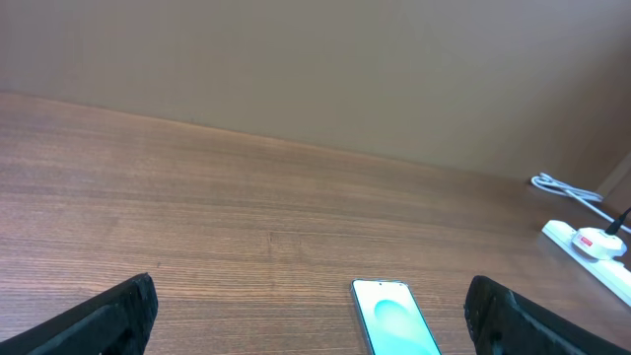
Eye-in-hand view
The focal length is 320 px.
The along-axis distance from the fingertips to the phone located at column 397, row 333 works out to 13.5 centimeters.
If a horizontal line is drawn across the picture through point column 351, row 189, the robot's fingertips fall below it.
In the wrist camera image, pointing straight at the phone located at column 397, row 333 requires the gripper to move down.
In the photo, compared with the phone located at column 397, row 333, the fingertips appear higher.
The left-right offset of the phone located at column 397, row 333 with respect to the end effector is 7.8 centimeters right.
